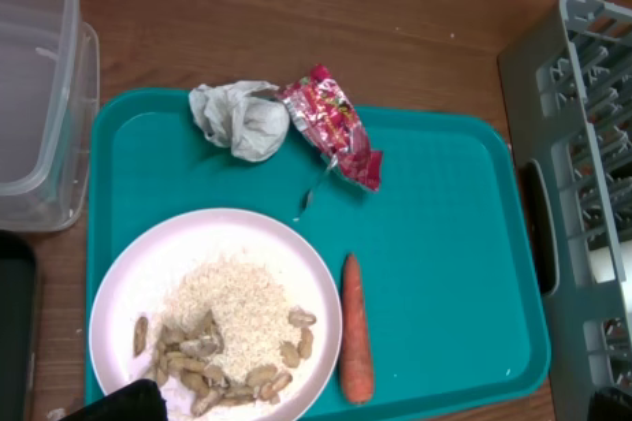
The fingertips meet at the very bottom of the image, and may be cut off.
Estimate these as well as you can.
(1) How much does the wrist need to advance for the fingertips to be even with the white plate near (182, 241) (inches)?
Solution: About 9.9 inches along the axis.
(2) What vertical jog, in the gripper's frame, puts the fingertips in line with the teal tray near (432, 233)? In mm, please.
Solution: The TCP, moving up or down in the gripper's frame to center on the teal tray near (432, 233), needs to go 117 millimeters down.
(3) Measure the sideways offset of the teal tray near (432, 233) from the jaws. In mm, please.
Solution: Something like 57 millimeters to the right.
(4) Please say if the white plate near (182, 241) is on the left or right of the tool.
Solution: Easy: left.
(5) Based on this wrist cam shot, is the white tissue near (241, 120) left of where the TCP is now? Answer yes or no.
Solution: Yes.
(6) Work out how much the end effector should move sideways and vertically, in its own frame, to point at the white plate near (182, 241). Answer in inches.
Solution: Aligning the claw with the white plate near (182, 241) in gripper coordinates takes 6.2 inches to the left and 3.2 inches down.
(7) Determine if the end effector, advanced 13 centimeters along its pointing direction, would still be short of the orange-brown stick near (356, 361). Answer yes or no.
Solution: Yes.
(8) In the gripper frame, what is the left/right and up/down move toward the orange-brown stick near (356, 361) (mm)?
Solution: Go 18 millimeters to the left and 178 millimeters down.
